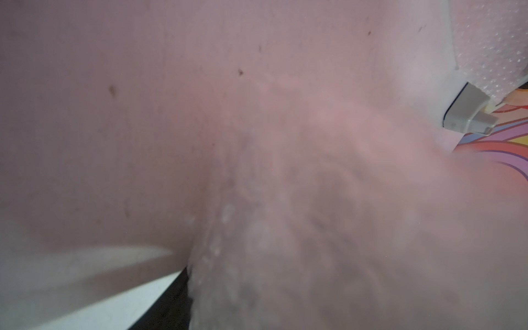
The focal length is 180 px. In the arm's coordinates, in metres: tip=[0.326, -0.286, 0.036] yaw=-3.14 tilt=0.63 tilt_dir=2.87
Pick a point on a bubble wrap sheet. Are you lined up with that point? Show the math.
Bubble wrap sheet: at (477, 31)
Where the gripper would land if lowered straight down: (243, 234)
Offset right in the image ≈ 0.229 m
Offset up in the image ≈ 0.089 m
Image right, in the arm's axes = (cos(yaw), sin(yaw)) = (cos(-3.14), sin(-3.14)) = (-1.000, -0.002)
Image up, in the arm's axes = (-sin(yaw), cos(yaw)) = (0.002, -1.000)
Move = offset right × image right + offset up × image up = 0.229 × (-1.000, -0.002) + 0.089 × (0.002, -1.000) = (-0.229, -0.089) m
Target = tip + move = (0.326, -0.286) + (-0.229, -0.089) = (0.097, -0.375) m
Length of the move = √((-0.229)² + (-0.089)²) = 0.246 m
Lined up (within 0.02 m)? 0.246 ≥ 0.02, so no
